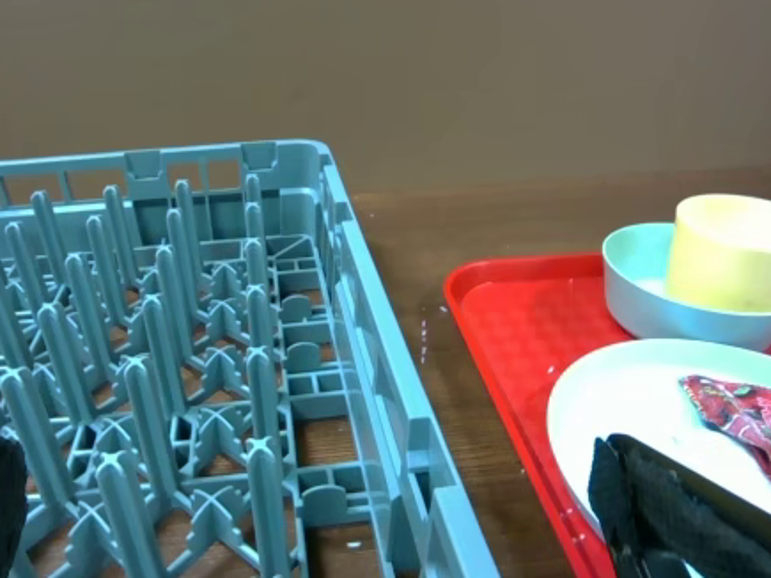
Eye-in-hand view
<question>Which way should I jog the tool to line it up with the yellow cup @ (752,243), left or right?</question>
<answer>Right.</answer>
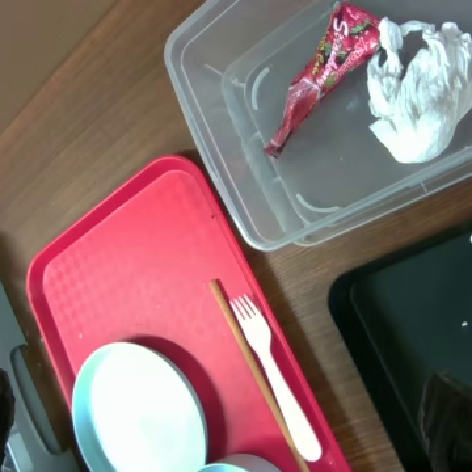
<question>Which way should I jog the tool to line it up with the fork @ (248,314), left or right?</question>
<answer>Right.</answer>
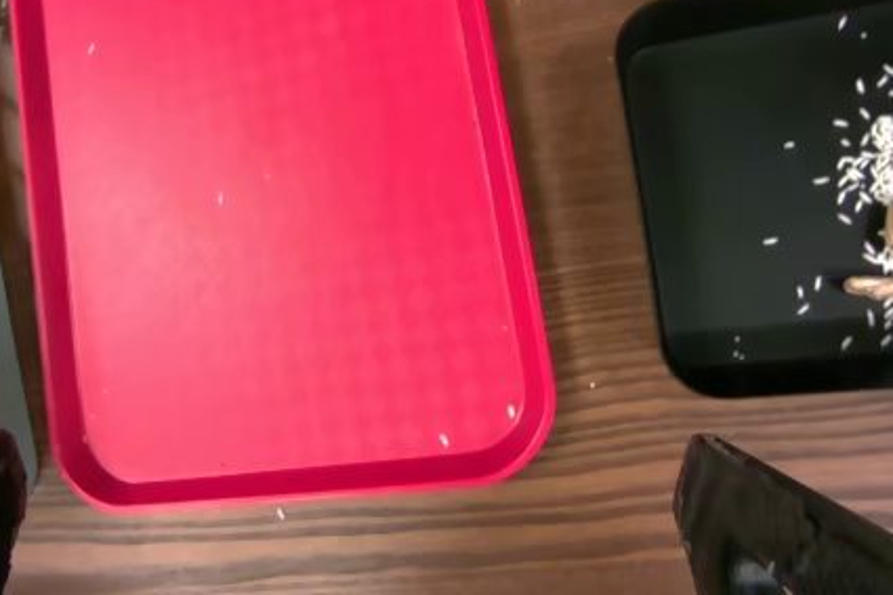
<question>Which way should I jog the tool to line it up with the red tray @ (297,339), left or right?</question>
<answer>Left.</answer>
